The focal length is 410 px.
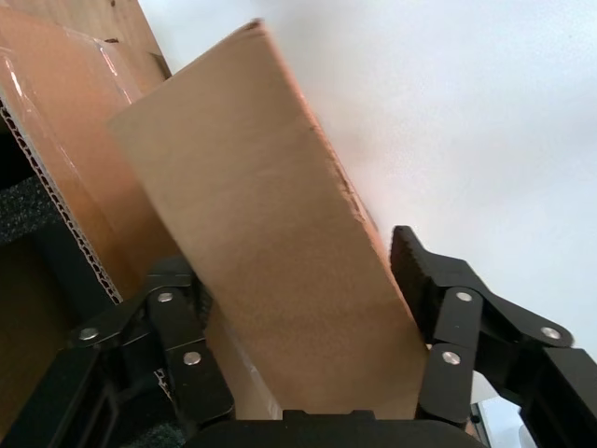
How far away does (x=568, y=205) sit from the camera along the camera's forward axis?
36.3 cm

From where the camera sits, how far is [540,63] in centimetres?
32.6

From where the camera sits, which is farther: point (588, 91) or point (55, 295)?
point (55, 295)

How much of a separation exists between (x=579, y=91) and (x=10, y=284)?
58.5 centimetres

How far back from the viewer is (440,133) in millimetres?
342

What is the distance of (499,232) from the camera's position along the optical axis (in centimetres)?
37.1

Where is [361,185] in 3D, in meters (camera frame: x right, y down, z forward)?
(0.054, -0.033, 0.356)

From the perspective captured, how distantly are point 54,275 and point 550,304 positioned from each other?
1.817 ft

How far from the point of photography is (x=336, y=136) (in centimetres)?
34.3

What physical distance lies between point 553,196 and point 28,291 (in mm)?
554

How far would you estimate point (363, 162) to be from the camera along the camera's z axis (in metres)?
0.35

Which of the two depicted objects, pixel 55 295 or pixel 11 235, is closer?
pixel 11 235

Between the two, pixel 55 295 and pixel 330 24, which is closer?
pixel 330 24

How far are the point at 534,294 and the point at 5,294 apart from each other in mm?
549

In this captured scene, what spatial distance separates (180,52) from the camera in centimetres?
32.1

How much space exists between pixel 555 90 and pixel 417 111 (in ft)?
0.35

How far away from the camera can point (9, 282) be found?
43.7 cm

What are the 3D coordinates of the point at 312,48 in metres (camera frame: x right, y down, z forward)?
(0.010, -0.138, 0.320)

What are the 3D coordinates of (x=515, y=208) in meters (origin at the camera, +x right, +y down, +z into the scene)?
(0.188, -0.013, 0.363)

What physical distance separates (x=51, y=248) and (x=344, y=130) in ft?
1.25

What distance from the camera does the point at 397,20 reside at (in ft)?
1.03
